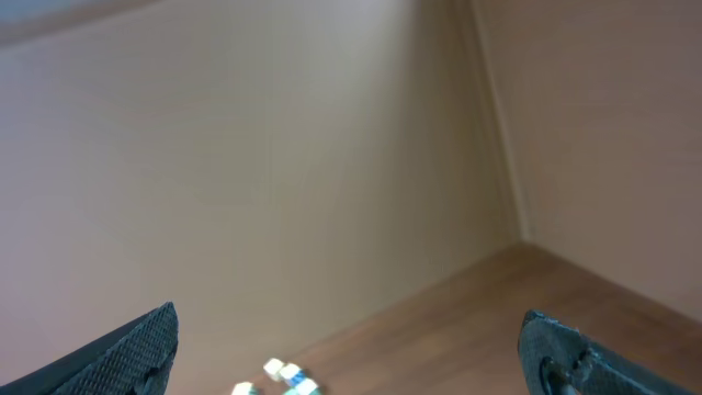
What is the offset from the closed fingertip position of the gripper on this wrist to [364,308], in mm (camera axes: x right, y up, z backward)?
(39, -224, -725)

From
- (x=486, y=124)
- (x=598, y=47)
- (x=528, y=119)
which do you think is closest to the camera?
(x=598, y=47)

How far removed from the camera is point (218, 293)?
0.724m

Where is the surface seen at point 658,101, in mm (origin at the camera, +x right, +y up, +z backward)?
(423, 129, -478)

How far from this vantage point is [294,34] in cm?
64.2

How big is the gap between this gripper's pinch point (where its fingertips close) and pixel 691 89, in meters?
0.574

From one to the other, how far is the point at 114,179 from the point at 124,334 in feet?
2.179

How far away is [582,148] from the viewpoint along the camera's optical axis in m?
0.620

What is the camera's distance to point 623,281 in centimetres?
64.7

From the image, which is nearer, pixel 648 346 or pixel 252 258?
pixel 648 346

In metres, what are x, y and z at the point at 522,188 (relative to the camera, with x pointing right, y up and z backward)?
(0.401, 0.019, -0.812)

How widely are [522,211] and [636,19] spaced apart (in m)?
0.466

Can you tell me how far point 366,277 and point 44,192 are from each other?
626 millimetres

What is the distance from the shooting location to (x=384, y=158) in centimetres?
74.3

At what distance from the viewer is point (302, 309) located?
0.781 m

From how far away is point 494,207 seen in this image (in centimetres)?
84.3

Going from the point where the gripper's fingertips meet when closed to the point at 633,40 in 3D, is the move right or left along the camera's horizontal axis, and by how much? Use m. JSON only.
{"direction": "right", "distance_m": 0.388}

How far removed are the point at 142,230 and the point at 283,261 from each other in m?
0.272

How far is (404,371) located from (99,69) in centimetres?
74.4

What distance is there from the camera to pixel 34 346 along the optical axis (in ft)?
2.158

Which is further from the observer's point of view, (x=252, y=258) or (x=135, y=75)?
(x=252, y=258)

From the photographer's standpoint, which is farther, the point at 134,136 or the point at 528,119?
the point at 528,119

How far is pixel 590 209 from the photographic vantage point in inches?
25.86

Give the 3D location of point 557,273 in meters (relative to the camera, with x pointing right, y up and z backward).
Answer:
(0.440, -0.162, -0.740)

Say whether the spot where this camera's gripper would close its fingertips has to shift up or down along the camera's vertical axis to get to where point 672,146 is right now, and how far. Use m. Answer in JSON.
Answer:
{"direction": "up", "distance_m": 0.103}

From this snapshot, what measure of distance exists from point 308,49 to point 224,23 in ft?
0.494

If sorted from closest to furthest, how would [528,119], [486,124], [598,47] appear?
[598,47]
[528,119]
[486,124]
